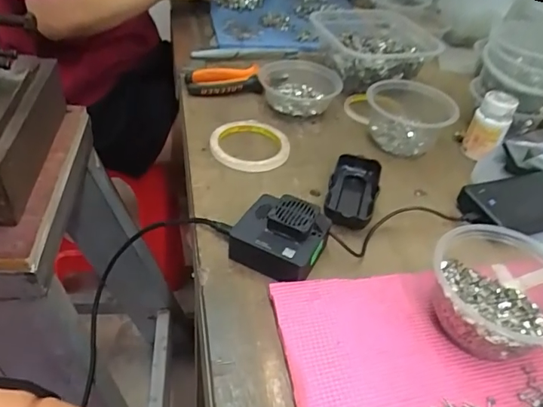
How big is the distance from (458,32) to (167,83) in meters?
0.576

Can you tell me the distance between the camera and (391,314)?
0.406 m

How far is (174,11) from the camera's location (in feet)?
2.579

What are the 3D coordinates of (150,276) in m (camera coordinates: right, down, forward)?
(-0.238, 0.145, 0.926)

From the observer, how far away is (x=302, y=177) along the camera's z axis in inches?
21.69

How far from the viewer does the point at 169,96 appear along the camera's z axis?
3.145 ft

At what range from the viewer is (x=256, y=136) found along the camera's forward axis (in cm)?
60.7

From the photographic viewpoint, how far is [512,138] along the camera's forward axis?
0.630 m

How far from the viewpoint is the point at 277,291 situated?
0.410m

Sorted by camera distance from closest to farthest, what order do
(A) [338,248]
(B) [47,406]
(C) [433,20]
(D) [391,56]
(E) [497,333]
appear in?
(B) [47,406] → (E) [497,333] → (A) [338,248] → (D) [391,56] → (C) [433,20]

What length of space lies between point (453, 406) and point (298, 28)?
0.700 meters

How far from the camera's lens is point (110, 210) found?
0.772 m

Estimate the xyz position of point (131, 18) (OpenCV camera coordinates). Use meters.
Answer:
(-0.226, -0.300, 0.761)

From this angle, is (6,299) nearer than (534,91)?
Yes

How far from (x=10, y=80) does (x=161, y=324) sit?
599 mm

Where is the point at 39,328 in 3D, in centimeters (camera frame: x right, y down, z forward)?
(-26.1, 14.1, 52.9)

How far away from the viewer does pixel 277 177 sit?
55.0cm

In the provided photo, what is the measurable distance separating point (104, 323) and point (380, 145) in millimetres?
867

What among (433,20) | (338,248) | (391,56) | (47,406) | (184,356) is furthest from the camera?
(184,356)

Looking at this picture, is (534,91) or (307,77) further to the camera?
(307,77)

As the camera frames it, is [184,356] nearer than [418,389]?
No

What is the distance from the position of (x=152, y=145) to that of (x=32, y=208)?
0.440 metres

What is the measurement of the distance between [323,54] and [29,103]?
1.391 feet
